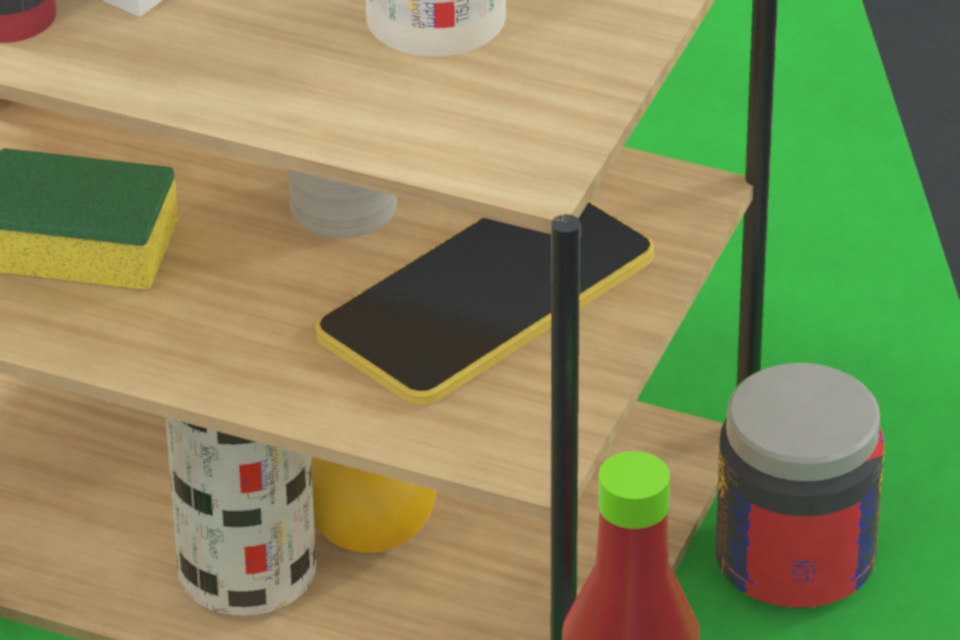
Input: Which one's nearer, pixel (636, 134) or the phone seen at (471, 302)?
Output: phone seen at (471, 302)
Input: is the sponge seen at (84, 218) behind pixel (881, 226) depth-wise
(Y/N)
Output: N
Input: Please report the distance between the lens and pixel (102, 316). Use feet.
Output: 6.1
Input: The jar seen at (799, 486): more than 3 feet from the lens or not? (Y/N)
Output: Y
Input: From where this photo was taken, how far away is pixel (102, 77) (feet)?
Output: 5.7
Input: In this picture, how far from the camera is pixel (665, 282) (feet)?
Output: 6.2
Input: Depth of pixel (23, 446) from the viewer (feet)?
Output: 6.7
